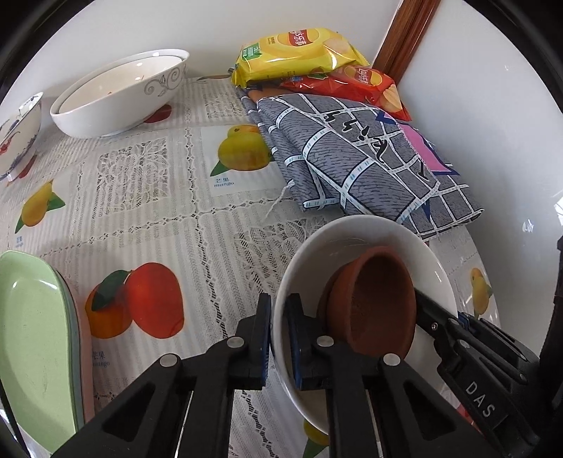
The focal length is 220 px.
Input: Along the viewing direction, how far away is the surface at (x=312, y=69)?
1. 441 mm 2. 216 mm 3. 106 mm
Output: 2. 216 mm
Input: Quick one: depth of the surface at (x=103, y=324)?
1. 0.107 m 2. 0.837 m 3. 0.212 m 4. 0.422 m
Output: 1. 0.107 m
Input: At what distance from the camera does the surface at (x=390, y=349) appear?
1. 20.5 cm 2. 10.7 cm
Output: 2. 10.7 cm
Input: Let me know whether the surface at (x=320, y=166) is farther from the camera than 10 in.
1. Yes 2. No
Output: 2. No
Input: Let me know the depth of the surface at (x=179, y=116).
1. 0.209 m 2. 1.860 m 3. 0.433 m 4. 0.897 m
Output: 1. 0.209 m
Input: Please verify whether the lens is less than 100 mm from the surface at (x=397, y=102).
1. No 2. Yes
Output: 1. No
